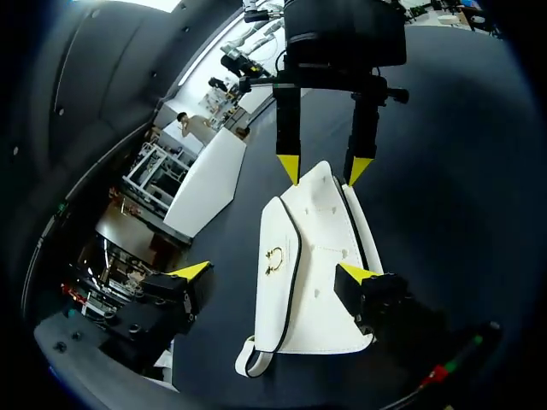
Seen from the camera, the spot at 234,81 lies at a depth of 438.1 cm.
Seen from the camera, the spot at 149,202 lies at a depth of 291.6 cm.
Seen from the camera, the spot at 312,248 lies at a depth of 16.5 cm.
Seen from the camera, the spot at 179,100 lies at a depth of 466.6 cm.
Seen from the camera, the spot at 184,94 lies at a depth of 454.5 cm.
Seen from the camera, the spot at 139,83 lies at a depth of 279.3 cm.
